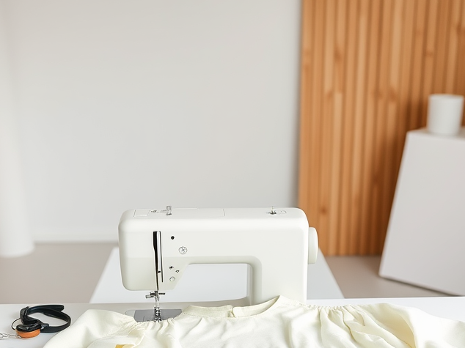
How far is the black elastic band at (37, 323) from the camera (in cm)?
171.5
